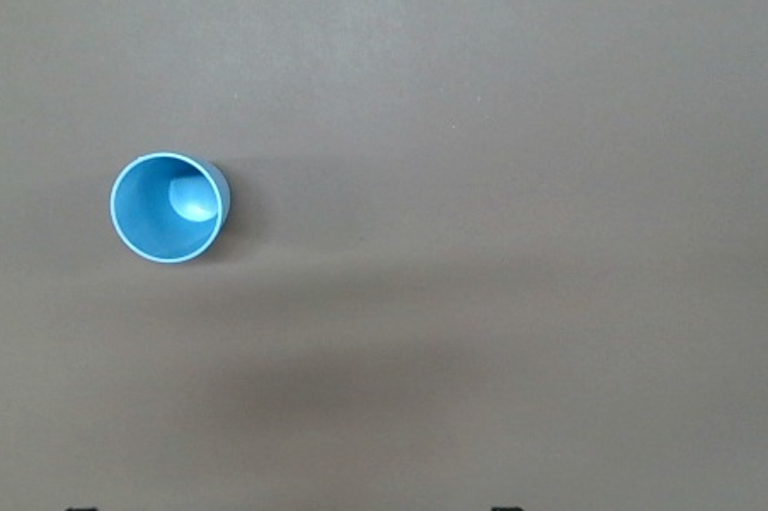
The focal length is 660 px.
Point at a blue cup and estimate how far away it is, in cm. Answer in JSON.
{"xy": [169, 198], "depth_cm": 57.0}
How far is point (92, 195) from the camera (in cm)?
57.6
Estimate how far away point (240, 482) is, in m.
0.640
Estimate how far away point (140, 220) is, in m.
0.519
